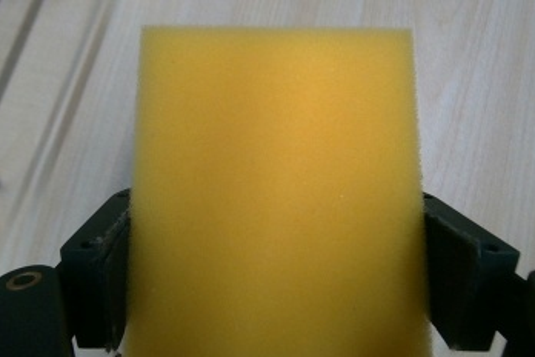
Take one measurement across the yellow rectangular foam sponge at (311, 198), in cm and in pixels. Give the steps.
Actual size ≈ 6.8 cm
Opposite edges: (132, 198), (420, 198)
Size in the image = 420 − 132 = 288 px
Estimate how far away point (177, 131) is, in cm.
7.6
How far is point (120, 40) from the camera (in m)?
0.153
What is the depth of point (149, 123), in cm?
7.7
